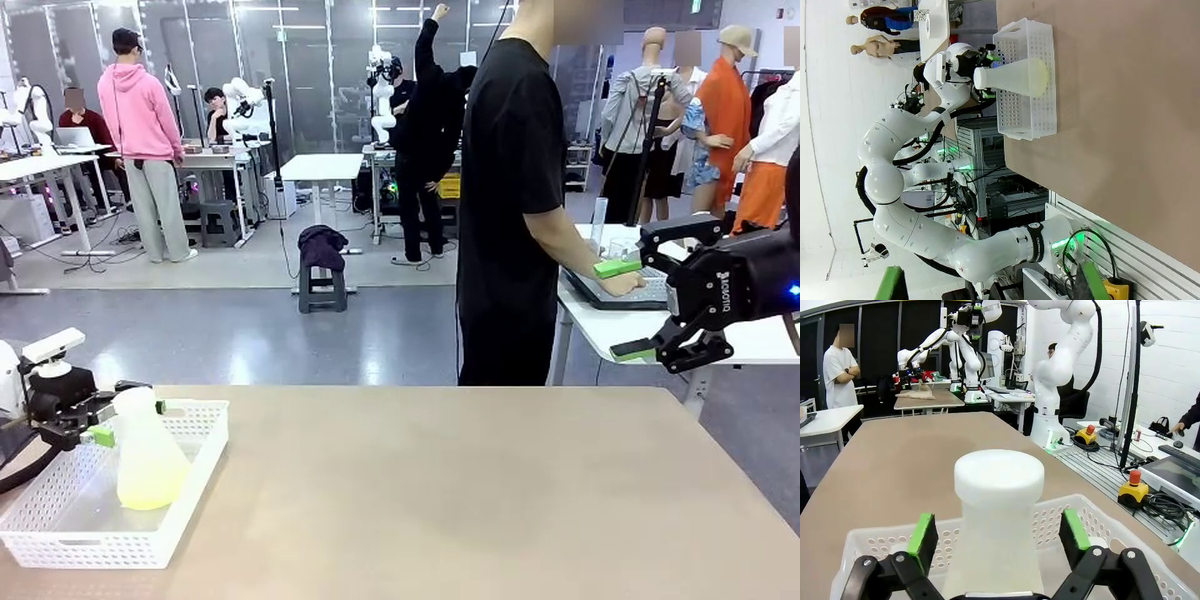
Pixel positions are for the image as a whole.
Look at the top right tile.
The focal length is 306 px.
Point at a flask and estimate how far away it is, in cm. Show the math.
Position in the image: (1022, 73)
Edge pixels: (973, 77), (1049, 77)
Apparent size = 1049 − 973 = 76 px
Real size ≈ 17.9 cm
Depth = focal length × real size / apparent size = 306 × 17.9 / 76 = 72.1 cm
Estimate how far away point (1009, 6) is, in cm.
80.6
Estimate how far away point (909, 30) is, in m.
3.38
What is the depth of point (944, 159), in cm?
246.0
